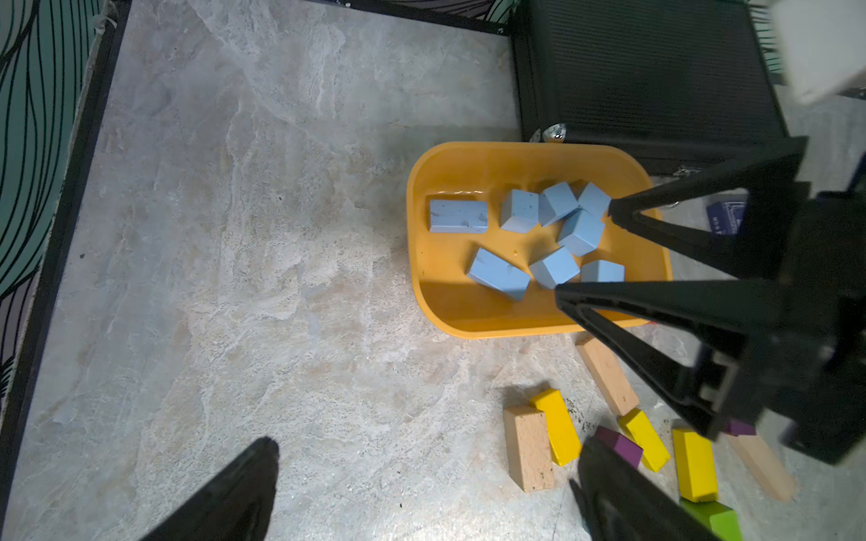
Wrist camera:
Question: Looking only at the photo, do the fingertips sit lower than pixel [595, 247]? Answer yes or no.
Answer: yes

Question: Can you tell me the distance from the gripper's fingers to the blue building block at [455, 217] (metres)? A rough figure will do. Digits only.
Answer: 0.24

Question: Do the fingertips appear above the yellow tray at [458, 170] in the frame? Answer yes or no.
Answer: no

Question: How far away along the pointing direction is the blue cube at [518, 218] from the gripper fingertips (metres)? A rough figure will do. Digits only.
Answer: 0.24

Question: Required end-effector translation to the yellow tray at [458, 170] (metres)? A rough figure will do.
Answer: right by 0.03, then up by 0.04, then forward by 0.25

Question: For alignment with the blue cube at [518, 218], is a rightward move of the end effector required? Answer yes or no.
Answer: yes

